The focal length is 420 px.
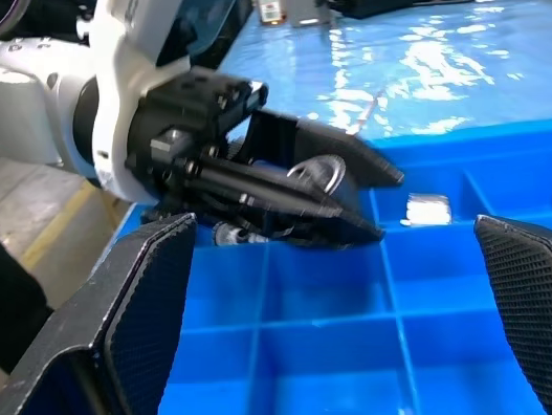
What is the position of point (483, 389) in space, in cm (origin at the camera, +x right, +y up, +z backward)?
(8.0, -7.1, -15.7)

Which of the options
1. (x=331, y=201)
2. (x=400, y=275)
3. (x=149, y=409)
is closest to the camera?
(x=149, y=409)

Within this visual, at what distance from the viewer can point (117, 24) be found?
131 mm

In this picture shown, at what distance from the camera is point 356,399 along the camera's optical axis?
166 mm

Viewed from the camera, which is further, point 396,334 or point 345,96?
point 345,96

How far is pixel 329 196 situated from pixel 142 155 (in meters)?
0.070

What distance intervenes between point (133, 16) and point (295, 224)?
86mm

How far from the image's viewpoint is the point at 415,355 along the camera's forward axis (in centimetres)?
16.7

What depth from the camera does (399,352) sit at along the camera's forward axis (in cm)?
16.6

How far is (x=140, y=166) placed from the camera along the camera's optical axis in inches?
6.03

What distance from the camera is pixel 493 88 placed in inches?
16.12

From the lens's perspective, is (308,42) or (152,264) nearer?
(152,264)

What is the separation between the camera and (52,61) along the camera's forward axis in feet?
0.578

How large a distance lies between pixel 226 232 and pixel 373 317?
0.306 ft

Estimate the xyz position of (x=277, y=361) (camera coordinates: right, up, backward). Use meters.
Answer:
(0.001, -0.065, -0.177)

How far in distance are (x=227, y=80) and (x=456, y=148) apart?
0.431 feet

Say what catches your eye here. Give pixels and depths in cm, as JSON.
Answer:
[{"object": "roller", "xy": [426, 210], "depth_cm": 20.5}]

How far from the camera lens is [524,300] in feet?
0.264
